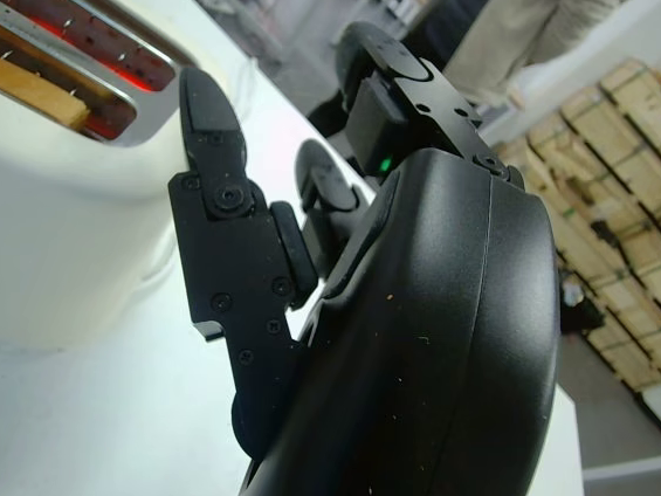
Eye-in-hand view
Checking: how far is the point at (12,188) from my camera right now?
Approximately 0.106 m.
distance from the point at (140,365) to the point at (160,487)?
Around 0.076 m.
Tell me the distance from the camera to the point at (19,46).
The depth is 0.123 m.
